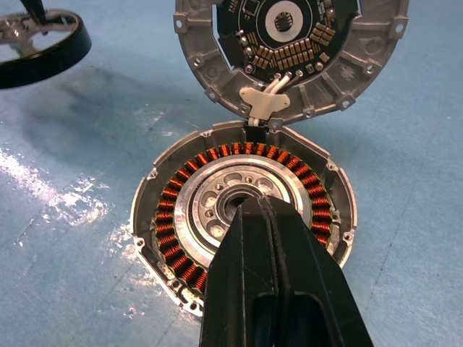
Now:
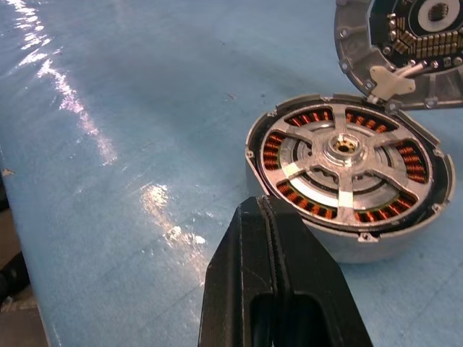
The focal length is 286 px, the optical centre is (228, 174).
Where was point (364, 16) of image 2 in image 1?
[212, 40]
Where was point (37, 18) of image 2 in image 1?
out of view
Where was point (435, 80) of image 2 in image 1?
[305, 90]
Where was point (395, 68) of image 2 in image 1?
[263, 84]
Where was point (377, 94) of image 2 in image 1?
[256, 115]
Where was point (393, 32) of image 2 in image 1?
[249, 49]
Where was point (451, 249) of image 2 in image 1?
[369, 253]
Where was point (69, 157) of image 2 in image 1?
out of view
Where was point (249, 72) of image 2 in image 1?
[130, 105]
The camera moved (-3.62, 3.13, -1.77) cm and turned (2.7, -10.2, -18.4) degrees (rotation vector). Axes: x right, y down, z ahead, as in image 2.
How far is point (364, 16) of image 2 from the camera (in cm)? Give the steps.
Match in image 1: (212, 40)
Lens distortion: small
With the camera's turn undone = (212, 40) rotated by (-2.7, 10.2, 18.4) degrees = (303, 63)
Parallax in x = 303 - 364 = -61 px
Pixels from centre = 303 - 228 = 75 px
Depth = (focal length × move right - pixels from centre × move ahead) / parallax = (286 × (-3.62) - 75 × (-1.77)) / (-61) = (-1035.32 - (-132.75)) / (-61) = -902.57 / (-61) = 14.8 cm
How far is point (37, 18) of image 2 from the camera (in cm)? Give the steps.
Match in image 1: out of view, so can't triangulate
Estimated depth ≈ 34.5 cm
